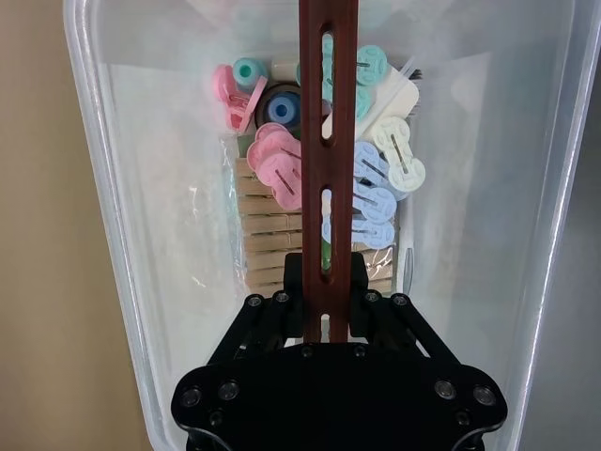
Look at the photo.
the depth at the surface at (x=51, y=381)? about 44.0 cm
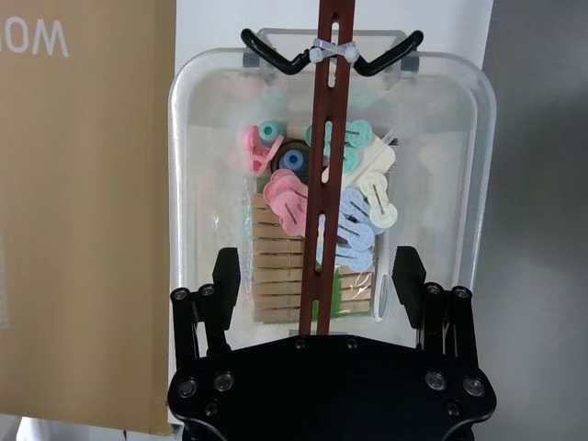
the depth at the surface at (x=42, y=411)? about 49.5 cm
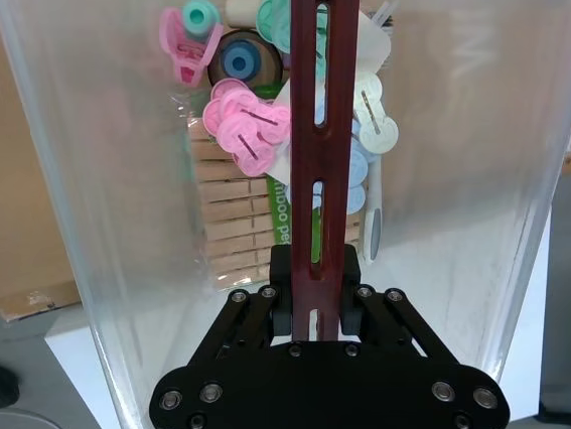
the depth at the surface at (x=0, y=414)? about 105.4 cm
